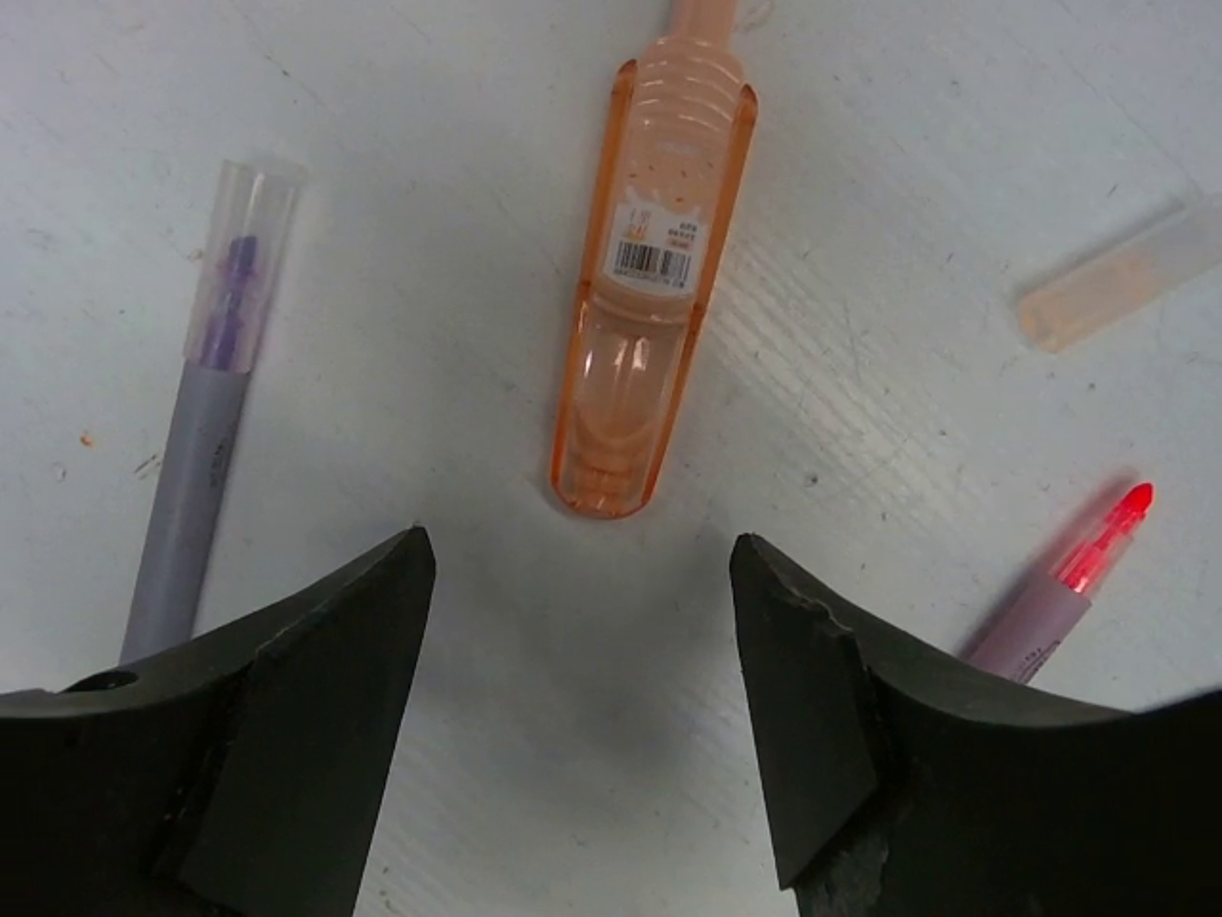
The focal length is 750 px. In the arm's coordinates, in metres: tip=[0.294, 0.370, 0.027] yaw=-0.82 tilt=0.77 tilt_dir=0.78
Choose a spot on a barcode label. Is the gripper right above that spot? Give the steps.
Barcode label: pixel (642, 262)
Where the gripper would land: (582, 545)
Gap right in the image ≈ 0.011 m
Gap up in the image ≈ 0.056 m
Image right, in the arm's axes = (cos(yaw), sin(yaw)) = (cos(-0.82), sin(-0.82)) = (0.682, -0.731)
Image up, in the arm's axes = (-sin(yaw), cos(yaw)) = (0.731, 0.682)
Move = gap right · image right + gap up · image up = 0.011 · (0.682, -0.731) + 0.056 · (0.731, 0.682) = (0.048, 0.030) m
New position = tip + move = (0.294, 0.370) + (0.048, 0.030) = (0.342, 0.400) m
Distance to move = √(0.048² + 0.030²) = 0.057 m
Lined up (within 0.02 m)? 0.057 ≥ 0.02, so no
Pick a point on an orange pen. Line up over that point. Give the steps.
Orange pen: pixel (680, 123)
Where the gripper would land: (582, 545)
Gap right in the image ≈ 0.017 m
Gap up in the image ≈ 0.080 m
Image right, in the arm's axes = (cos(yaw), sin(yaw)) = (cos(-0.82), sin(-0.82)) = (0.682, -0.731)
Image up, in the arm's axes = (-sin(yaw), cos(yaw)) = (0.731, 0.682)
Move = gap right · image right + gap up · image up = 0.017 · (0.682, -0.731) + 0.080 · (0.731, 0.682) = (0.070, 0.042) m
New position = tip + move = (0.294, 0.370) + (0.070, 0.042) = (0.364, 0.412) m
Distance to move = √(0.070² + 0.042²) = 0.082 m
Lined up before the move (within 0.02 m)? 0.082 ≥ 0.02, so no
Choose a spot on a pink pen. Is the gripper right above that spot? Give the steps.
Pink pen: pixel (1054, 602)
Where the gripper would land: (582, 545)
Gap right in the image ≈ 0.095 m
Gap up in the image ≈ -0.009 m
Image right, in the arm's axes = (cos(yaw), sin(yaw)) = (cos(-0.82), sin(-0.82)) = (0.682, -0.731)
Image up, in the arm's axes = (-sin(yaw), cos(yaw)) = (0.731, 0.682)
Move = gap right · image right + gap up · image up = 0.095 · (0.682, -0.731) + (-0.009) · (0.731, 0.682) = (0.058, -0.076) m
New position = tip + move = (0.294, 0.370) + (0.058, -0.076) = (0.352, 0.294) m
Distance to move = √(0.058² + (-0.076)²) = 0.096 m
Lined up (within 0.02 m)? 0.096 ≥ 0.02, so no
